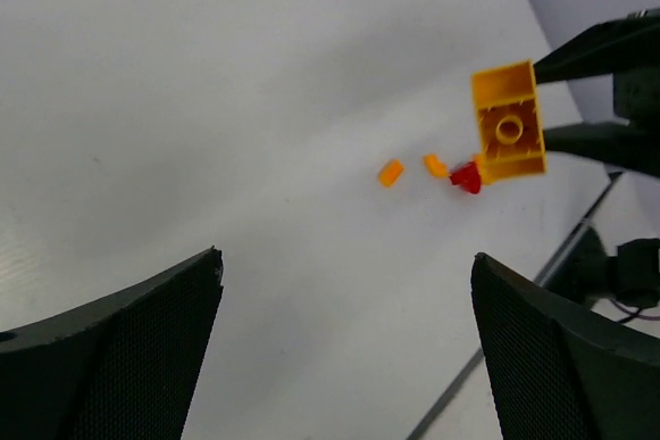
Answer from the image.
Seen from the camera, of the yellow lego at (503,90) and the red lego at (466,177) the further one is the red lego.
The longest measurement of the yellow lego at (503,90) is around 5.9 cm.
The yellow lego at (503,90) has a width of 3.1 cm.
